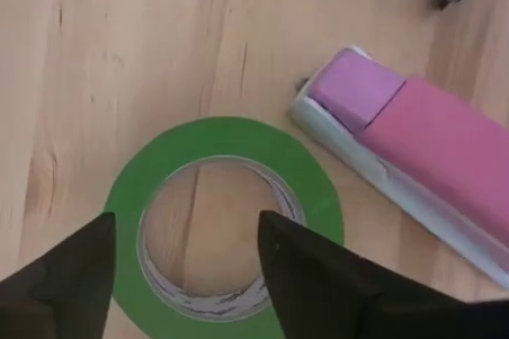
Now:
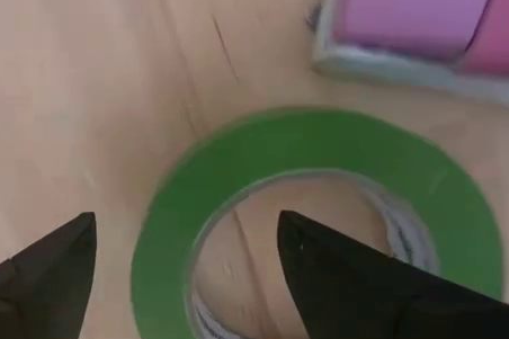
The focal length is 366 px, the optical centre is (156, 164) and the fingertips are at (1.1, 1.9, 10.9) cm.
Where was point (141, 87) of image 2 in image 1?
[180, 70]
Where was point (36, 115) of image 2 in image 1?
[103, 48]
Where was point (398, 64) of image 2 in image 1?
[331, 124]
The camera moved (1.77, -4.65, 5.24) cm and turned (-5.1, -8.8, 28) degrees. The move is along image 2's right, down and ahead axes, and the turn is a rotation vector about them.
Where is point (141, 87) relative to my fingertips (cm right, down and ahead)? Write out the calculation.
Match in image 1: (180, 70)
Lens distortion: small
Corrected for the turn = (180, 70) rotated by (5.1, 8.8, -28) degrees = (179, 20)
Disparity in y = 20 - 87 = -67 px
Pixels from centre = 20 - 164 = -144 px
Depth = (focal length * move down - pixels from centre * move ahead) / disparity = (366 * (-4.65) - (-144) * 5.24) / (-67) = (-1701.9 - (-754.56)) / (-67) = -947.34 / (-67) = 14.1 cm
Right of the camera = (x - centre x) * depth / focal length = (141 - 156) * 14.1 / 366 = -0.6 cm
Down from the camera = (y - centre y) * depth / focal length = (87 - 164) * 14.1 / 366 = -3.0 cm
From the fingertips = (right, down, depth) - fingertips = (-0.6, -3.0, 14.1) - (1.1, 1.9, 10.9) = (-1.7, -4.9, 3.2) cm
Would closing now pinch that exact spot? no
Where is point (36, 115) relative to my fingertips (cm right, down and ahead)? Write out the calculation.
Match in image 1: (103, 48)
Lens distortion: small
Corrected for the turn = (103, 48) rotated by (5.1, 8.8, -28) degrees = (100, 41)
Disparity in y = 41 - 115 = -74 px
Pixels from centre = 41 - 164 = -123 px
Depth = (focal length * move down - pixels from centre * move ahead) / disparity = (366 * (-4.65) - (-123) * 5.24) / (-74) = (-1701.9 - (-644.52)) / (-74) = -1057.38 / (-74) = 14.3 cm
Right of the camera = (x - centre x) * depth / focal length = (36 - 156) * 14.3 / 366 = -4.7 cm
Down from the camera = (y - centre y) * depth / focal length = (115 - 164) * 14.3 / 366 = -1.9 cm
From the fingertips = (right, down, depth) - fingertips = (-4.7, -1.9, 14.3) - (1.1, 1.9, 10.9) = (-5.8, -3.8, 3.4) cm
Would closing now pinch that exact spot? no
